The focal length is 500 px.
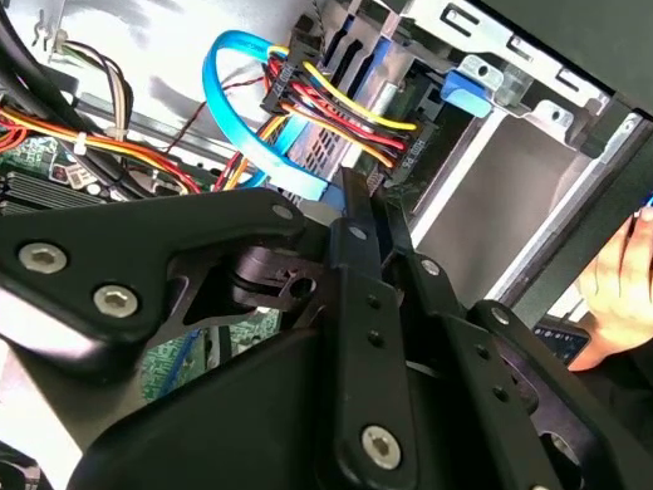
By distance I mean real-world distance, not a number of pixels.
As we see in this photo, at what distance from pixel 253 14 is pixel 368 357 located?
0.852 feet

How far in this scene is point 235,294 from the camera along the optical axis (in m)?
0.107

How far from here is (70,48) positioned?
0.240 metres

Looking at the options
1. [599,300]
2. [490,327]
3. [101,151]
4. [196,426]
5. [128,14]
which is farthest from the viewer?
[599,300]

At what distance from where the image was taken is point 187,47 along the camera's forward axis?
0.287 meters

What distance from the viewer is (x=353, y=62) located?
0.213m

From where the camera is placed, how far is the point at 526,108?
17.5cm

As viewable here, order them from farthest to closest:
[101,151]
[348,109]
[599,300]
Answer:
[599,300] > [101,151] > [348,109]

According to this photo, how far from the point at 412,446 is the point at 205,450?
0.027 meters

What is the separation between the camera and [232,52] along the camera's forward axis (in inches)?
11.49

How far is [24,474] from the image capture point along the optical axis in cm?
34.0

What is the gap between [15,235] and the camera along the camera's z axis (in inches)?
2.77

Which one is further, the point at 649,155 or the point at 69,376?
the point at 649,155

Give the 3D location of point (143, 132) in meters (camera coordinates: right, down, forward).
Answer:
(-0.115, -0.071, 0.311)

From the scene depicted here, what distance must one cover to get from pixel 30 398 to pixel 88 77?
0.268 metres

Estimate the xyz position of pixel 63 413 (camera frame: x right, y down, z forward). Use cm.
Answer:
(-3.4, 2.2, 6.4)

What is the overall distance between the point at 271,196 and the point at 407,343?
4.6 cm

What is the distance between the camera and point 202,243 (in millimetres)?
90

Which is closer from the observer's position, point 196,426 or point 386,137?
point 196,426

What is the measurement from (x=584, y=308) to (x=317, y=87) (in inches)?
16.93

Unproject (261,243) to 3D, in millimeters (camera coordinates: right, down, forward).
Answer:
(-13, 0, 104)

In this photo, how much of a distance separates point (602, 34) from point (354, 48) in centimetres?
10.4

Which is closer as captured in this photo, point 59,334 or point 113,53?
point 59,334
